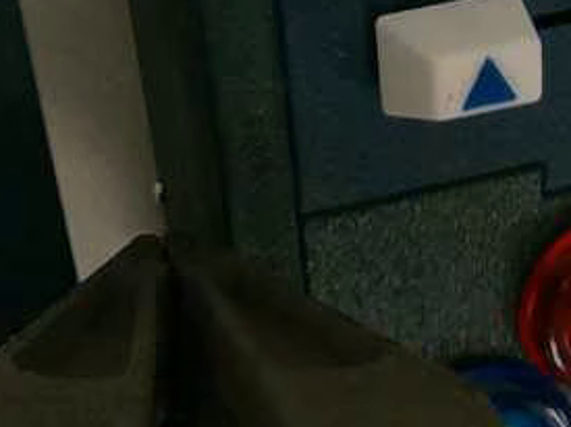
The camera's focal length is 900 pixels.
[request] How far do you reckon the spot at pixel x=337, y=162 is from the spot at pixel x=92, y=81?
[A] 13.9 cm
[B] 8.6 cm
[reply] [B] 8.6 cm
[request] From the camera's point of view, which is nearer: the spot at pixel x=179, y=322 or the spot at pixel x=92, y=81?
[A] the spot at pixel x=179, y=322
[B] the spot at pixel x=92, y=81
[reply] [A] the spot at pixel x=179, y=322
[request] What is the distance between the spot at pixel x=486, y=233 and the spot at pixel x=345, y=270, measured point to point?
[reply] 2.3 cm
[request] How far back from the lens is the spot at pixel x=486, y=233?
[A] 86.9 cm
[B] 48.2 cm
[C] 26.7 cm
[D] 14.8 cm
[reply] [D] 14.8 cm
[request] Distance between the spot at pixel x=555, y=168 and the spot at pixel x=569, y=307 please
[reply] 2.2 cm
[request] How far is the spot at pixel x=345, y=270 from where the picture was taken?
[A] 22.6 cm
[B] 14.3 cm
[reply] [B] 14.3 cm
[request] Can you tell how far the spot at pixel x=337, y=162 is from the camera?
[A] 7.1 cm
[B] 13.3 cm
[reply] [B] 13.3 cm
[request] Distance from camera to the spot at pixel x=555, y=168: does it exceed 26 cm?
[A] Yes
[B] No
[reply] [B] No
